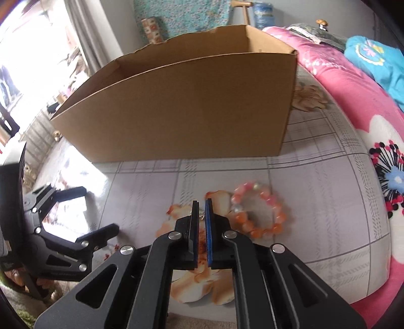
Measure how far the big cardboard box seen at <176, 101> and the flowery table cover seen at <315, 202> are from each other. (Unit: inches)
I'd say 6.1 in.

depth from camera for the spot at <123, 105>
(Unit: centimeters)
Estimated at 11.7 cm.

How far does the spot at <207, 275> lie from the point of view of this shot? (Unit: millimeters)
Looks like 111 mm.

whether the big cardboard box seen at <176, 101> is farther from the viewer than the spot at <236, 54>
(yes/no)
Yes.

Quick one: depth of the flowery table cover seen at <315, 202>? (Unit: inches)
Close to 4.6 in.

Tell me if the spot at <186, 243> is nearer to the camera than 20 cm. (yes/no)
Yes.

